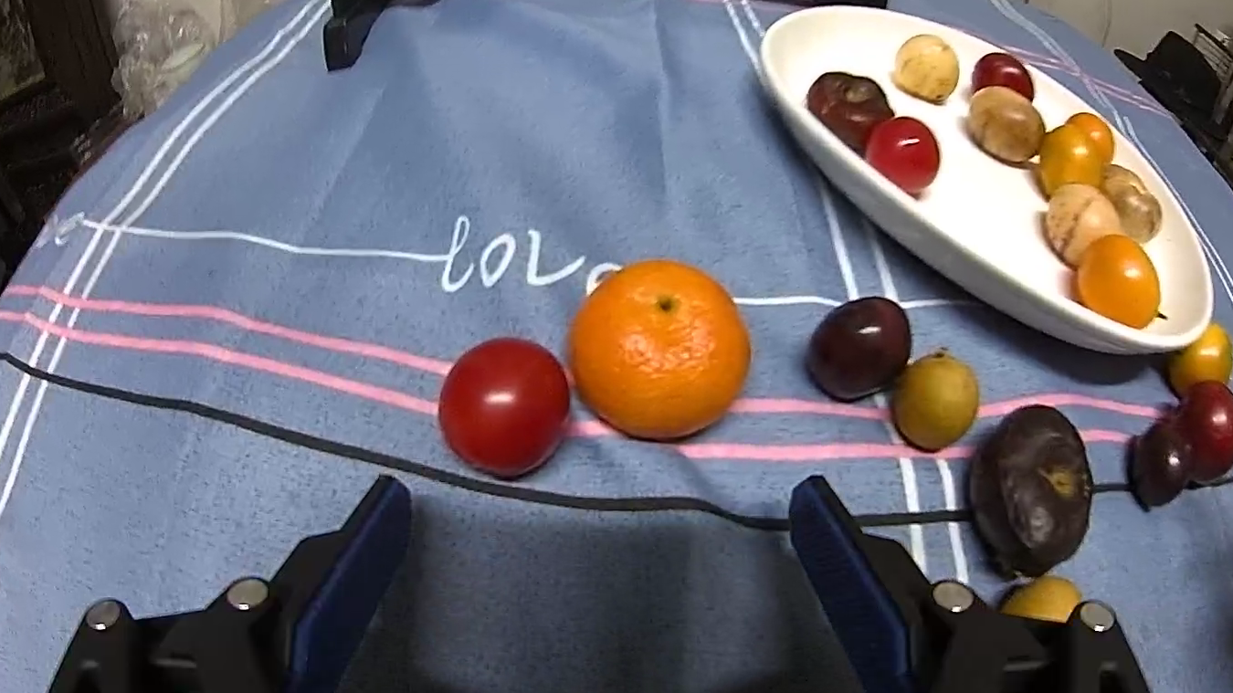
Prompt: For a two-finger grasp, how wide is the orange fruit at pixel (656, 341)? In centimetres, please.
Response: 4.2 centimetres

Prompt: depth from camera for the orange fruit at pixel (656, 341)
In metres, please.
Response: 0.125 metres

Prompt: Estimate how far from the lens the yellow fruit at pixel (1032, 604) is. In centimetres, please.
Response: 9.2 centimetres

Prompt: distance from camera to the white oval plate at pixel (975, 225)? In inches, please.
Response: 7.5 inches

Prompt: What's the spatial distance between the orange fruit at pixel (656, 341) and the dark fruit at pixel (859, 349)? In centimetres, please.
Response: 5.7 centimetres

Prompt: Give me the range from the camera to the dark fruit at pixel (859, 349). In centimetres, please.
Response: 13.7 centimetres

